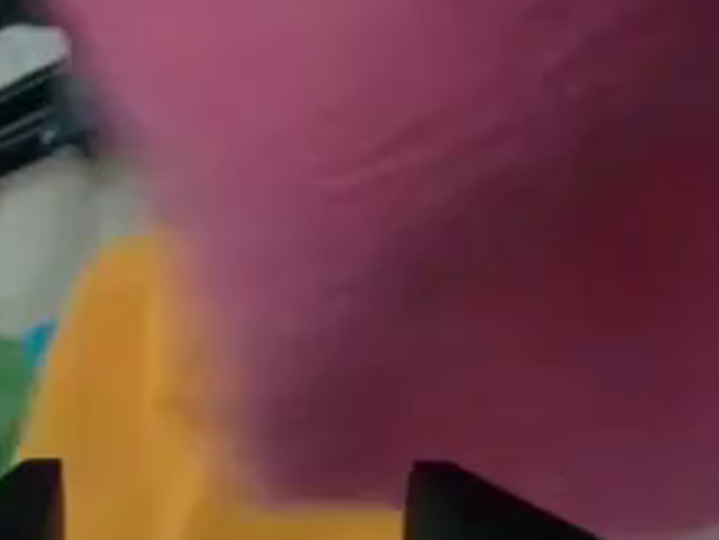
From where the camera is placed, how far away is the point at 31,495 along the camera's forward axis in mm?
89

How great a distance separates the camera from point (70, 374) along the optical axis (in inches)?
17.34

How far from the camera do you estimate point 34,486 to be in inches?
3.59

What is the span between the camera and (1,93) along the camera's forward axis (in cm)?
73.5

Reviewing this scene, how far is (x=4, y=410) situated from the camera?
1.612 feet
